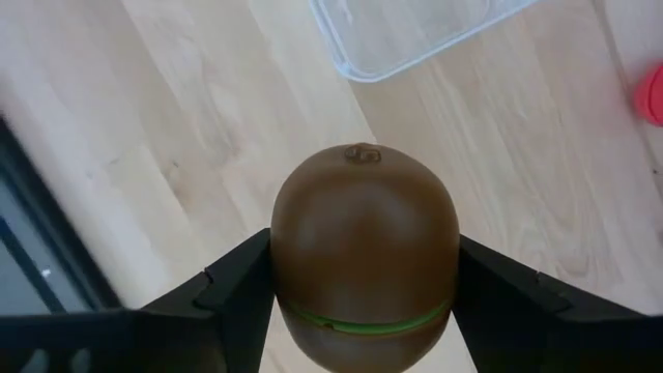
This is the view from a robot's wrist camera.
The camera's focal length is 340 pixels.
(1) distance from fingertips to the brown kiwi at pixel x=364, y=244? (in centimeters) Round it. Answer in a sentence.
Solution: The Euclidean distance from the gripper fingertips to the brown kiwi at pixel x=364, y=244 is 3 centimeters.
